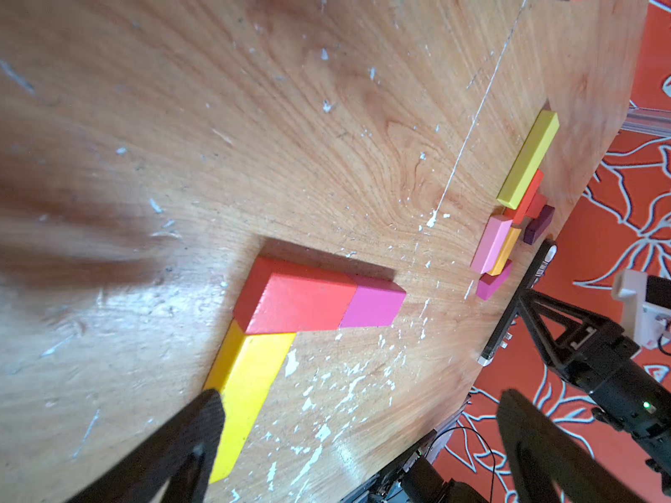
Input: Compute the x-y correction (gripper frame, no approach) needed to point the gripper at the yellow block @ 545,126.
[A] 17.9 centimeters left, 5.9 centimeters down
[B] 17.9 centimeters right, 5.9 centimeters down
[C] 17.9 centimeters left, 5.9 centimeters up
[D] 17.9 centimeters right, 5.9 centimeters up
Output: [D] 17.9 centimeters right, 5.9 centimeters up
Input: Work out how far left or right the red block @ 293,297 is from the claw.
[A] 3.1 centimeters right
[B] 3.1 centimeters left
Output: [B] 3.1 centimeters left
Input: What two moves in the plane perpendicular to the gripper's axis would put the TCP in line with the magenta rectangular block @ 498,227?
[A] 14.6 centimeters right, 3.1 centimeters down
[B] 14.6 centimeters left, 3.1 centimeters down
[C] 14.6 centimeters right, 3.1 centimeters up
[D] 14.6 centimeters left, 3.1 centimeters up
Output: [A] 14.6 centimeters right, 3.1 centimeters down
